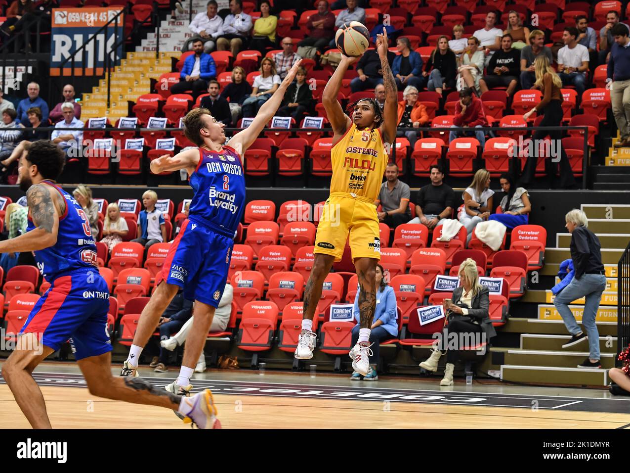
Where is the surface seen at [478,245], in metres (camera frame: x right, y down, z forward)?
(2.49, 0.14, 13.25)

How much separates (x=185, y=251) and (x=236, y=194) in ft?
1.99

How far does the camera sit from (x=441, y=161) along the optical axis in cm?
1480

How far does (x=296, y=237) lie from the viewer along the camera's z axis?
14.0 metres

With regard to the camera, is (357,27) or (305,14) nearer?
(357,27)

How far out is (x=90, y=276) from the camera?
575 centimetres

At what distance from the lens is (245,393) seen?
9.74 meters

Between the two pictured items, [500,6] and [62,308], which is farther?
[500,6]

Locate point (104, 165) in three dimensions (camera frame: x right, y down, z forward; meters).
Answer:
(-4.09, -1.37, 16.80)

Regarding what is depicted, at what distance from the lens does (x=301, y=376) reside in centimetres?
1212

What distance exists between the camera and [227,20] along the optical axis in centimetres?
2003

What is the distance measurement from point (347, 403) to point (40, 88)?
1380 cm

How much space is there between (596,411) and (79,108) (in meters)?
12.8

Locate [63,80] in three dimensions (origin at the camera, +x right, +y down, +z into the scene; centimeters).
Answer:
(-597, -368, 2055)

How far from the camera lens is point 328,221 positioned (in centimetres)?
806

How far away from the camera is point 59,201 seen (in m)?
5.70

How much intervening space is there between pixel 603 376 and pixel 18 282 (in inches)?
357

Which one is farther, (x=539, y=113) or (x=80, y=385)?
(x=539, y=113)

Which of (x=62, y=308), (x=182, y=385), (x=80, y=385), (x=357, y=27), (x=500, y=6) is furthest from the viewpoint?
(x=500, y=6)

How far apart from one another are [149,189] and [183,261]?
956cm

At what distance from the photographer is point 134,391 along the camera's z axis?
5.79 m

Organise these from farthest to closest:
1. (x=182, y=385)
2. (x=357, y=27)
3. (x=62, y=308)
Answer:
(x=357, y=27) > (x=182, y=385) > (x=62, y=308)

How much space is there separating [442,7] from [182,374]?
14474mm
